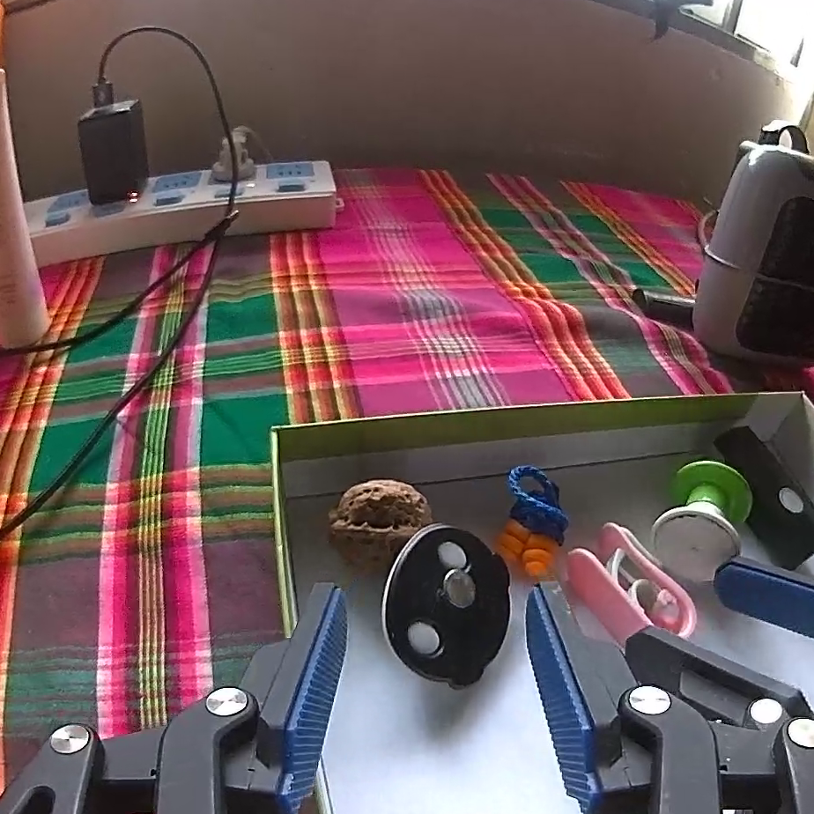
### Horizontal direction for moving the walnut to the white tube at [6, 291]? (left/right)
left

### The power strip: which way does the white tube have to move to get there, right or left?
right

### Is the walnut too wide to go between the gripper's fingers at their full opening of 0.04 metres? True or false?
false

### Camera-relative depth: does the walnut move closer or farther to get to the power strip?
farther

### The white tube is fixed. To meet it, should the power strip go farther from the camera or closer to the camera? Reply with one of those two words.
closer

